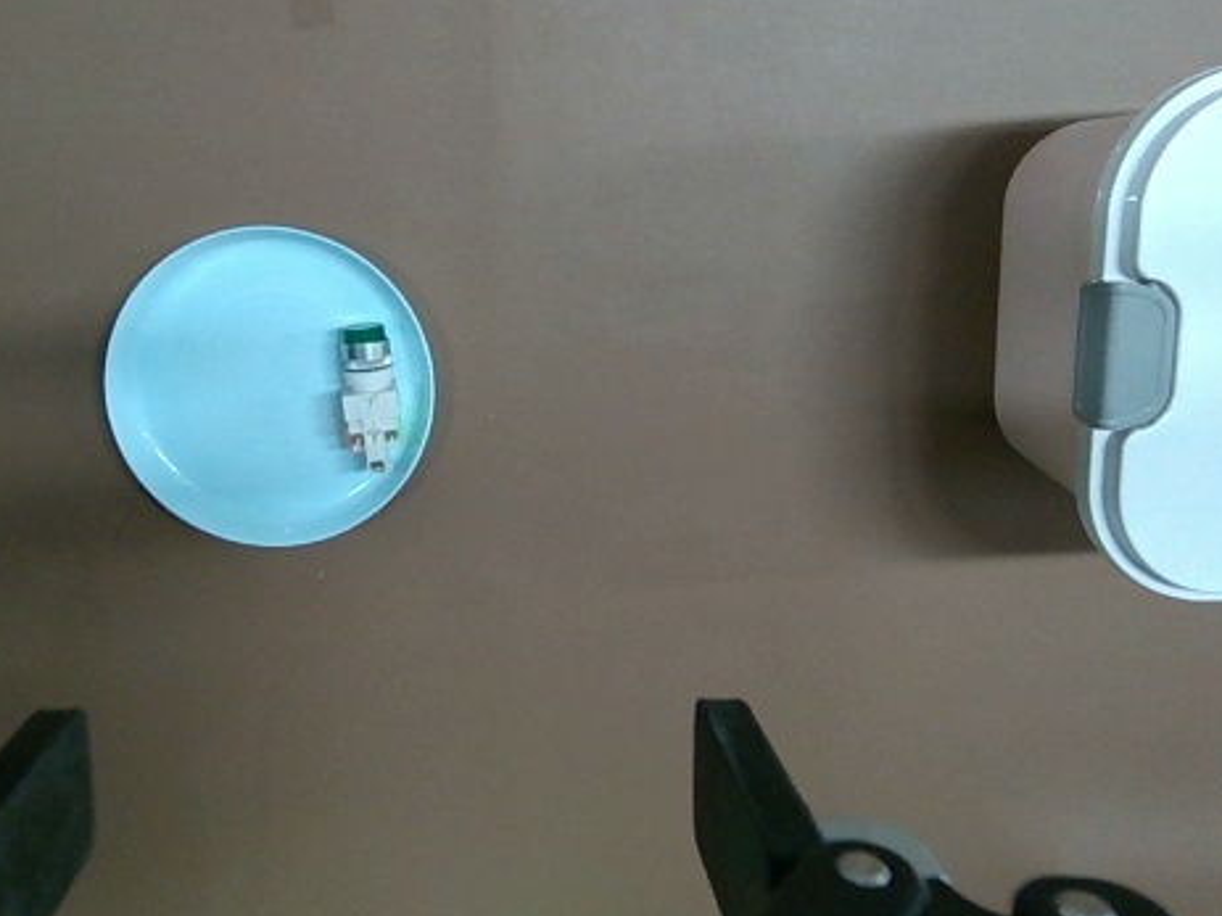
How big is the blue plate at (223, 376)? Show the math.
True span ≈ 18.5 cm
Edges: (104, 386), (434, 386)
Span in pixels = 434 − 104 = 330 px
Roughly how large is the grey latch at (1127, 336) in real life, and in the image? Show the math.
True span ≈ 6.3 cm
Edges: (1123, 430), (1130, 285)
Span in pixels = √((1130 − 1123)² + (430 − 285)²) = 145 px
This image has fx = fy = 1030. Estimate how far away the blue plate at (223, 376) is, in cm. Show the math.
Depth = focal length × true span ÷ span in pixels = 1030 × 18.5 ÷ 330 = 57.7 cm
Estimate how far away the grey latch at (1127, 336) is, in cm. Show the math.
Depth = focal length × true span ÷ span in pixels = 1030 × 6.3 ÷ 145 = 44.8 cm
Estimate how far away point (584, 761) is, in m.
0.64
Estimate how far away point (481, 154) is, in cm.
56.6
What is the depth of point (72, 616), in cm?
61.4
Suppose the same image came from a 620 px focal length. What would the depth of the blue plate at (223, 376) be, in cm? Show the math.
Depth = focal length × true span ÷ span in pixels = 620 × 18.5 ÷ 330 = 34.8 cm
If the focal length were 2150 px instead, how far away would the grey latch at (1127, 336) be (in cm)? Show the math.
Depth = focal length × true span ÷ span in pixels = 2150 × 6.3 ÷ 145 = 93.4 cm
